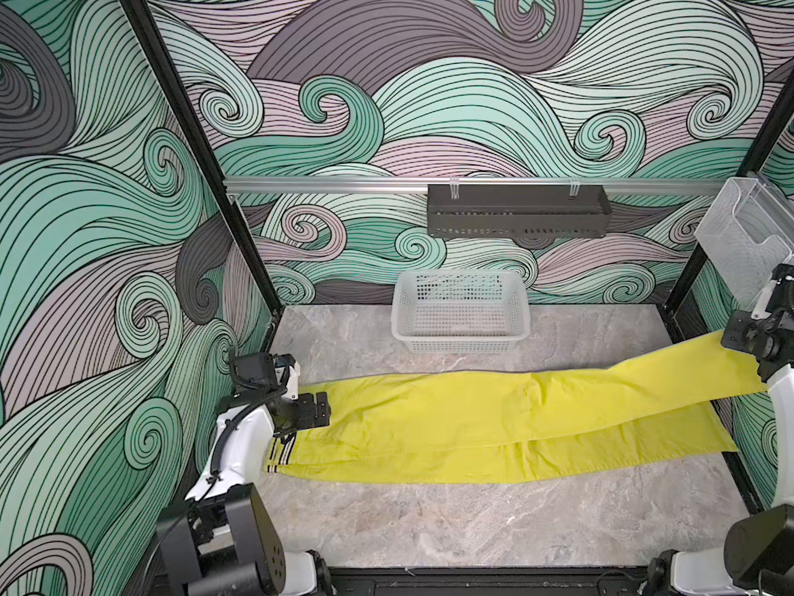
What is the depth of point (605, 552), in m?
0.811
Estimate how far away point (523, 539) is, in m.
0.827
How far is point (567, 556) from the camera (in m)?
0.805
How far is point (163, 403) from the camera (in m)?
0.806
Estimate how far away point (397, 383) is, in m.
1.035
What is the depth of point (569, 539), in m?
0.825
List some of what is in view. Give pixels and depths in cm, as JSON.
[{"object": "white plastic mesh basket", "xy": [437, 312], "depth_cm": 121.4}]
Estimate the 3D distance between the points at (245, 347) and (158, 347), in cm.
32.8
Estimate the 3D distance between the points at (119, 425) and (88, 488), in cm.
10.3
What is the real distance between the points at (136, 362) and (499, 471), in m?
0.721
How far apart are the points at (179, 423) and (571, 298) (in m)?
1.043
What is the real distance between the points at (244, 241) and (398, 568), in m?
0.857
